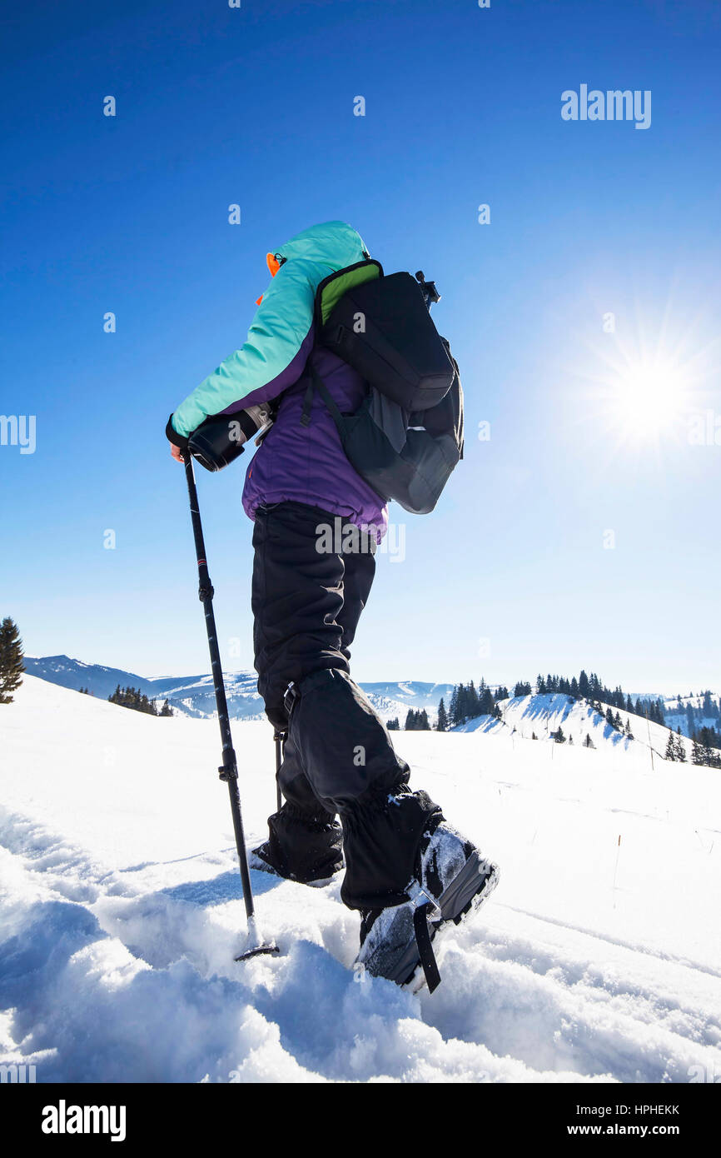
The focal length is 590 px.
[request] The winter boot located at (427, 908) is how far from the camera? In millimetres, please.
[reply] 916 mm.
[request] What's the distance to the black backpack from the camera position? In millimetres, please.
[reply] 1206 mm.
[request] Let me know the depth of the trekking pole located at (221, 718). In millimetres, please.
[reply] 1179 mm.
